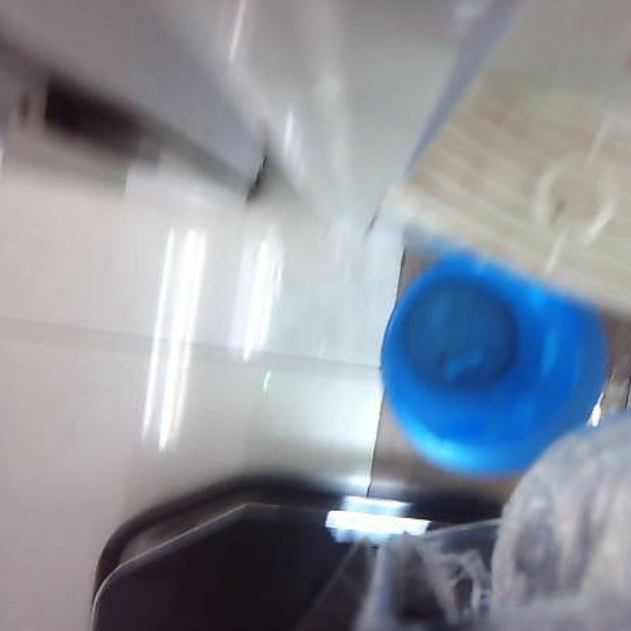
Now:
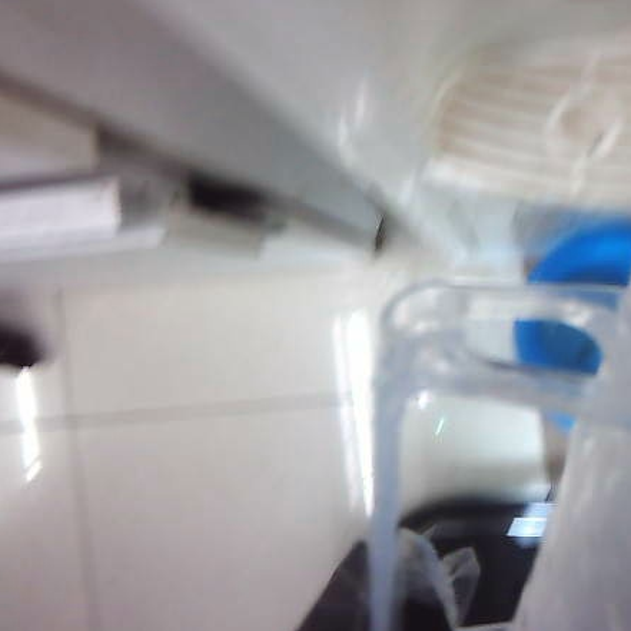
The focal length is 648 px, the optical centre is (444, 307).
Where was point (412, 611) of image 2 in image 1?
on the gripper
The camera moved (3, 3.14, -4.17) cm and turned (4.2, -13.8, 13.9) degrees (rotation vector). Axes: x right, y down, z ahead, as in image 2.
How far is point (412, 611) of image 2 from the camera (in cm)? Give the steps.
Same point in image 1: it moves with the camera, so can't triangulate
Depth by eye: about 8.1 cm
